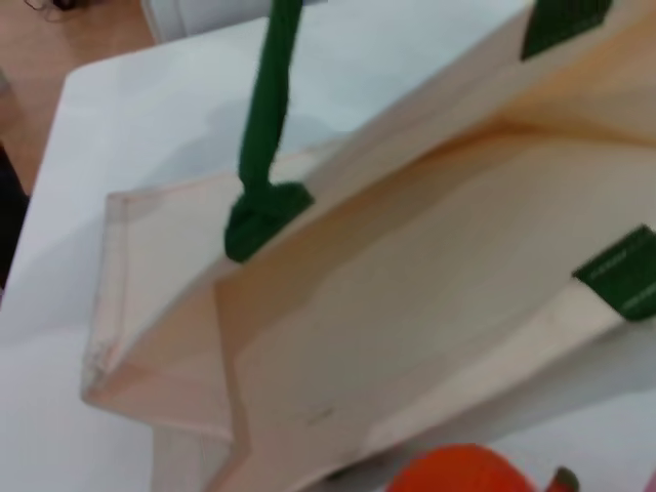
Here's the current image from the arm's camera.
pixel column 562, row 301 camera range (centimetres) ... 31.3
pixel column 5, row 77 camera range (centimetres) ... 259.9
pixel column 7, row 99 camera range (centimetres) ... 243.2
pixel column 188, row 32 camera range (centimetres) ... 79.4
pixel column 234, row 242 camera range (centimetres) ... 25.9
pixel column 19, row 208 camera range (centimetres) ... 99.8
